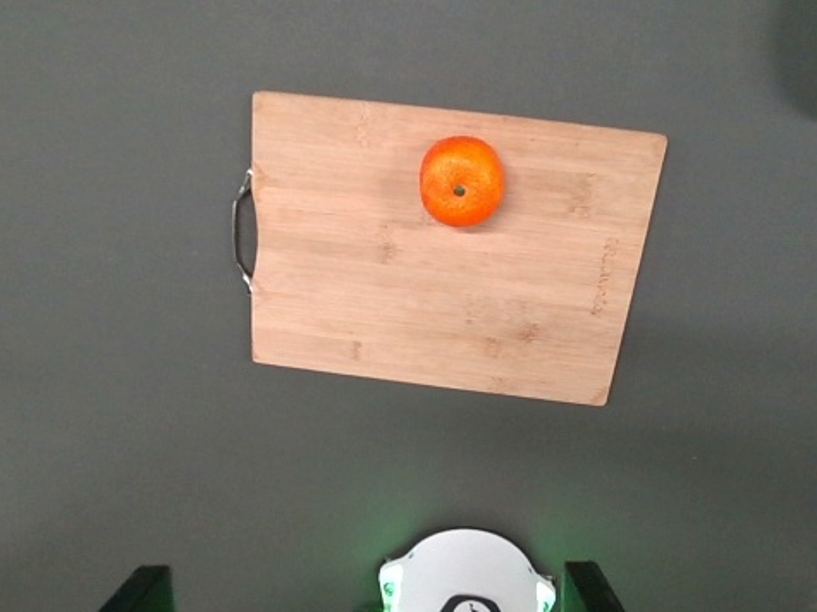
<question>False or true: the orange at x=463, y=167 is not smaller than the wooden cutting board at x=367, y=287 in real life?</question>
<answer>False.</answer>
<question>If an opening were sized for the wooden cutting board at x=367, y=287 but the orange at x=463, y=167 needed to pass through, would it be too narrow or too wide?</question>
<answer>Too wide.</answer>
